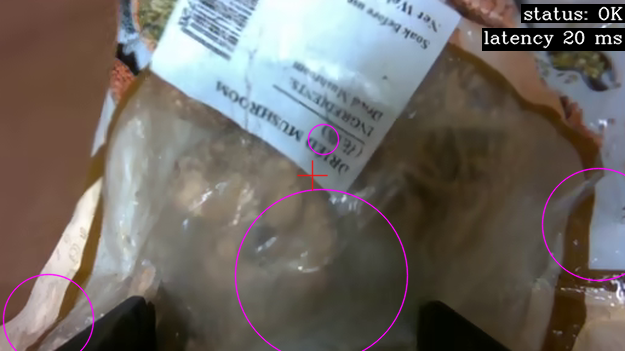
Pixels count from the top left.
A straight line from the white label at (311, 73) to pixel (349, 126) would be 1.6 cm long.
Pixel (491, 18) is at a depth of 9.6 cm.
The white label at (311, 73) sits 9.4 cm from the camera.
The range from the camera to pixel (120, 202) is 10.3 cm.
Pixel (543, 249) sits 9.4 cm from the camera.
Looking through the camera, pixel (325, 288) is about 9.1 cm away.
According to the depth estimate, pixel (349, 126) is 9.3 cm from the camera.
